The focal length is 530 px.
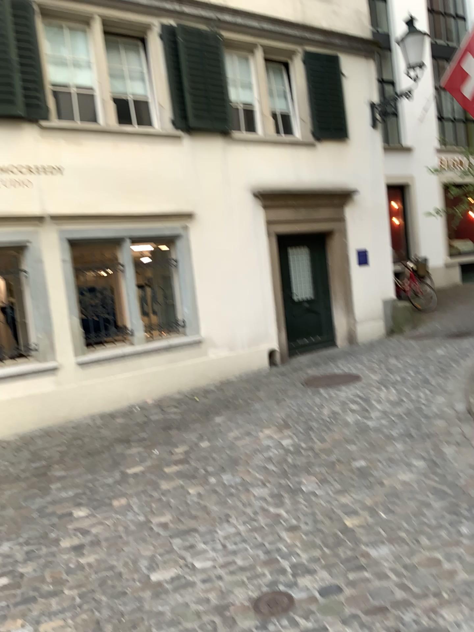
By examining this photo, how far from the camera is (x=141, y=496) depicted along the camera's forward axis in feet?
12.3

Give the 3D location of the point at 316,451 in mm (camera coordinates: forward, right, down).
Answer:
(4148, 614, 1082)

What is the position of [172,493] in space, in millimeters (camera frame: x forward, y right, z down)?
(3703, -457, 1261)

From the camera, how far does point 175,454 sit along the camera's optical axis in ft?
14.9

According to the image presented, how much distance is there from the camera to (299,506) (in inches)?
128

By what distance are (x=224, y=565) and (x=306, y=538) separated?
0.47 m

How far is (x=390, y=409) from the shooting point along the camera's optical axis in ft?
16.3

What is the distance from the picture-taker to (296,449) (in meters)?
4.27

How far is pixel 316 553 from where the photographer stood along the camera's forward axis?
8.85 ft

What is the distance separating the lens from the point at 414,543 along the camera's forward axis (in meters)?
2.71

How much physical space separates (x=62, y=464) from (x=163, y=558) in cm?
213

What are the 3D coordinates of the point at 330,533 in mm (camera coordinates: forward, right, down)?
(2875, 506, 1194)

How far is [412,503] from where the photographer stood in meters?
3.12

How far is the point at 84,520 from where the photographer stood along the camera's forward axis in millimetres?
3441
